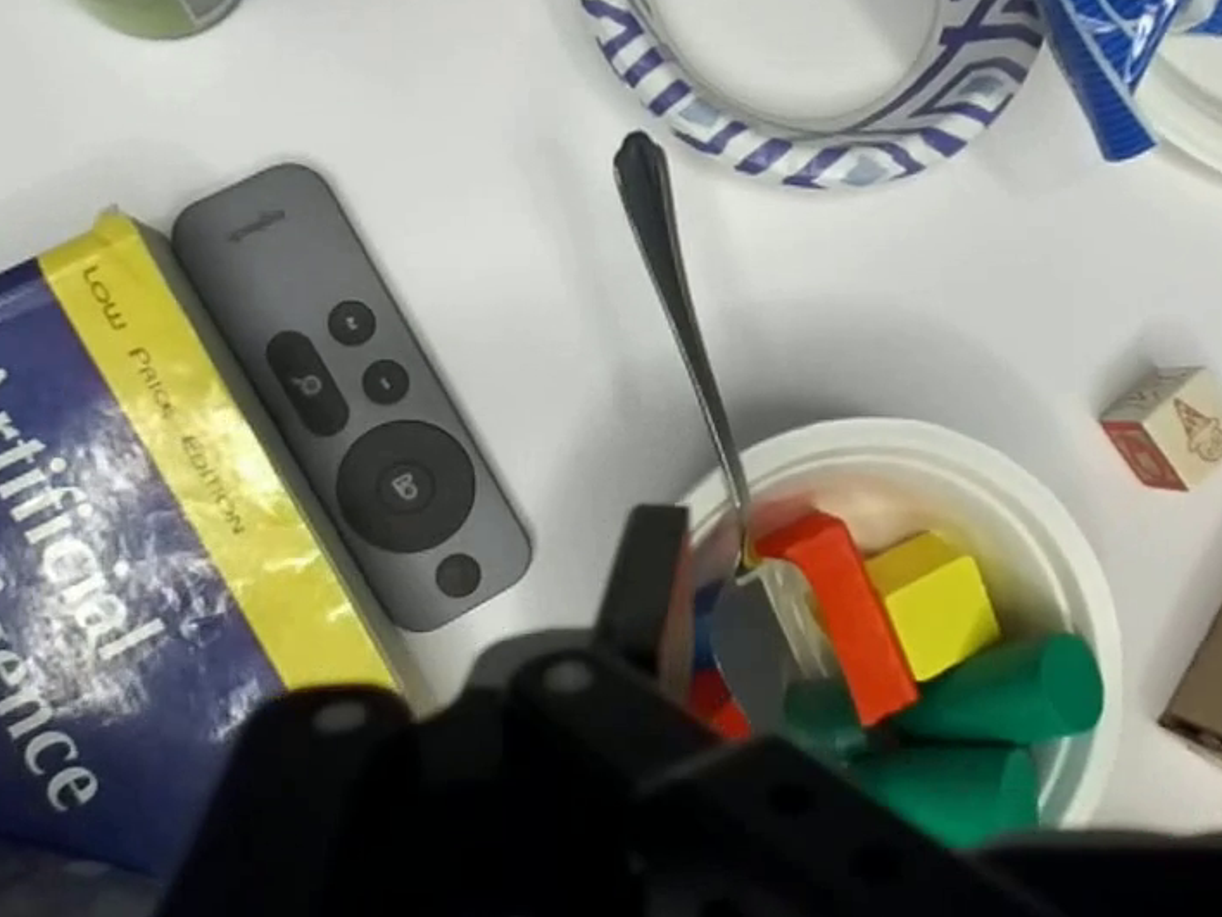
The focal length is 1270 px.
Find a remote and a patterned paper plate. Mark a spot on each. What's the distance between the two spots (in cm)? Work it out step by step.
Remote: at (268, 247), depth: about 36.0 cm
Patterned paper plate: at (767, 132), depth: about 39.9 cm
Difference in the image plane: about 14.7 cm
Depth difference = 39.9 - 36.0 = 3.9 cm
Distance = sqrt(difference in the image plane^2 + depth difference^2) = sqrt(14.7^2 + 3.9^2) = 15.2 cm
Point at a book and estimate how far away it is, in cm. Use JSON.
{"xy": [14, 581], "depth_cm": 31.3}
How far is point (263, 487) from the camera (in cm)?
32.6
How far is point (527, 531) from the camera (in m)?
0.385
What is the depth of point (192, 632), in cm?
32.2
